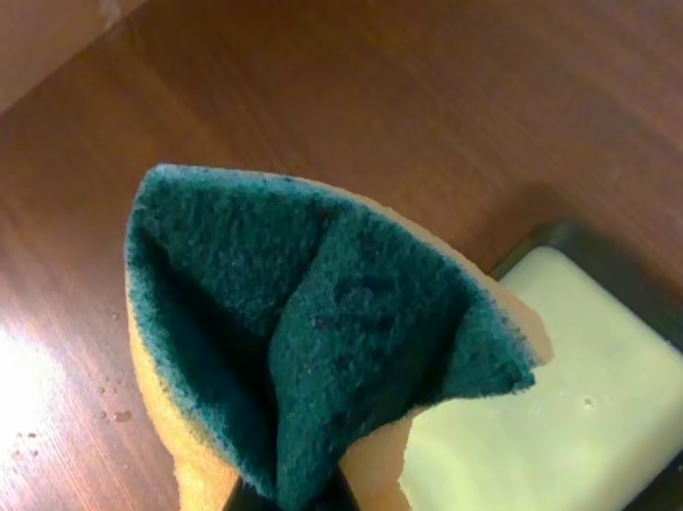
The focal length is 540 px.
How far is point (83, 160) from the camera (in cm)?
51.2
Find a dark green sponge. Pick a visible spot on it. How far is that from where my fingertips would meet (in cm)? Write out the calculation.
Where the fingertips would meet: pixel (292, 485), depth ≈ 9.5 cm
Dark green sponge: pixel (320, 327), depth ≈ 8.5 cm
Forward = object depth − fingertip depth = 8.5 − 9.5 = -1.0 cm
Right of the fingertips ≈ 0.4 cm
Down from the fingertips ≈ -2.9 cm
Straight-line distance = √(forward² + right² + down²) = √((-1.0)² + 0.4² + (-2.9)²) = 3.1 cm
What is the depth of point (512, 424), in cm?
39.5
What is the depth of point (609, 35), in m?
0.475
